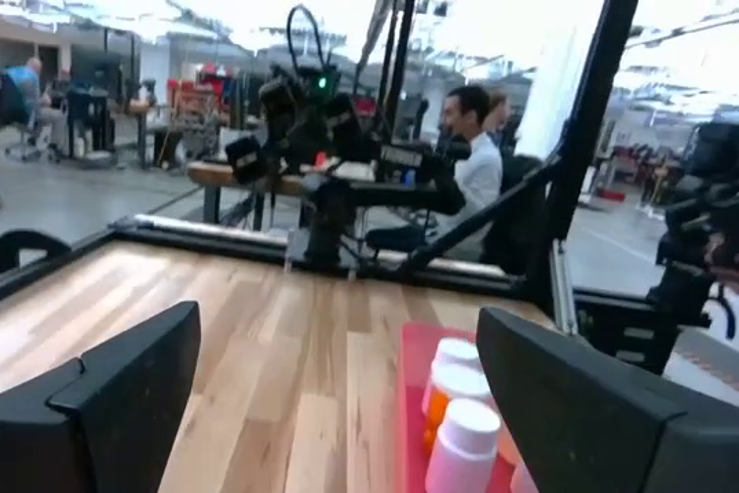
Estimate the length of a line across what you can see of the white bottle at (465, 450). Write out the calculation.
True size ≈ 4.0 cm
Edges: (435, 443), (495, 458)
Size in pixels = sqrt((495 - 435)^2 + (458 - 443)^2) = 62 px
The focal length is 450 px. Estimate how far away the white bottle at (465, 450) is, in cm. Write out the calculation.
Depth = focal length * true size / size in pixels = 450 * 4.0 / 62 = 29.0 cm
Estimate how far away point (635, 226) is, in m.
3.995
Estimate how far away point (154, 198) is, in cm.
457.7
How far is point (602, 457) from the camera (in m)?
0.070
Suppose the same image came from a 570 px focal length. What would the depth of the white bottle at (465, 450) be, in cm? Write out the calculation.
Depth = focal length * true size / size in pixels = 570 * 4.0 / 62 = 36.8 cm
